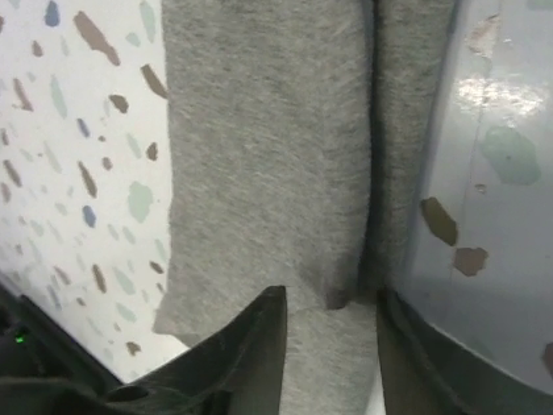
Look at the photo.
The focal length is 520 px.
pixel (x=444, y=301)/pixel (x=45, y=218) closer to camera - pixel (x=444, y=301)
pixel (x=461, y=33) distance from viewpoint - 0.11m
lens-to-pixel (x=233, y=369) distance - 0.09m
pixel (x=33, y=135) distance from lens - 0.30m
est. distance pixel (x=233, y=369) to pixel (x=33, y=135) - 0.26m
